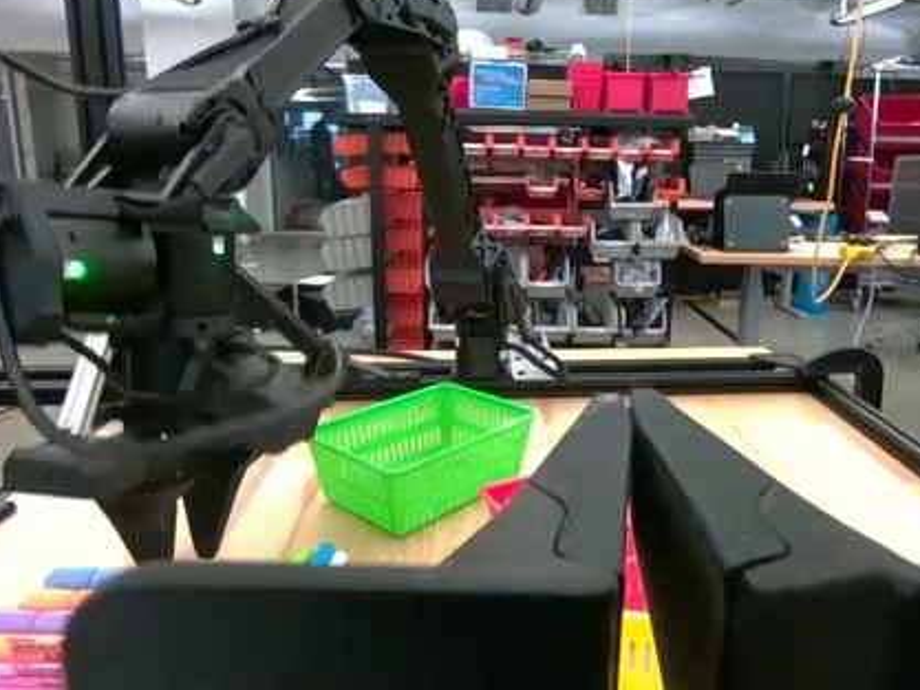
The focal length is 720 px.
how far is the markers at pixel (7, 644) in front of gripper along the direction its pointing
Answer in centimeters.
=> Still 17.4 centimeters.
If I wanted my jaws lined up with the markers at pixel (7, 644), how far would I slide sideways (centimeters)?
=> It's 28.2 centimeters left.
